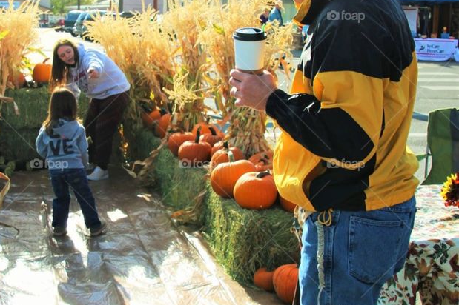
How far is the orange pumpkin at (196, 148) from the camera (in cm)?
628.5
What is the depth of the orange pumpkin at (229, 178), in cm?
531.2
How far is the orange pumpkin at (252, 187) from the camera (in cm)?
488.3
